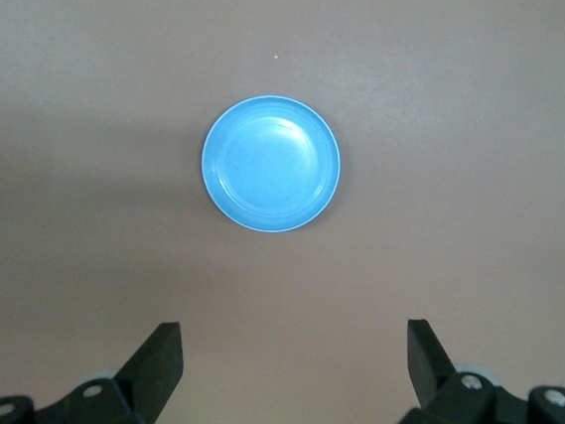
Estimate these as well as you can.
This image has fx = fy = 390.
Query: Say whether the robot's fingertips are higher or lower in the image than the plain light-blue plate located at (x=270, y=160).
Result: The robot's fingertips are lower in the image.
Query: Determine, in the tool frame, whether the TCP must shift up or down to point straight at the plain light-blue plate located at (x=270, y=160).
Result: In the tool frame, pointing straight at the plain light-blue plate located at (x=270, y=160) requires the gripper to move up.
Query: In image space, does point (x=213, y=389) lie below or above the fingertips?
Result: Point (x=213, y=389) appears below the fingertips in the 2D image.
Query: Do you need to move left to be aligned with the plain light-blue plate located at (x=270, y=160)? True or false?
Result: true
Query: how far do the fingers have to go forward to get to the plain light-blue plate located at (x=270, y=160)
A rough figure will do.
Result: The plain light-blue plate located at (x=270, y=160) is 41 centimetres ahead.
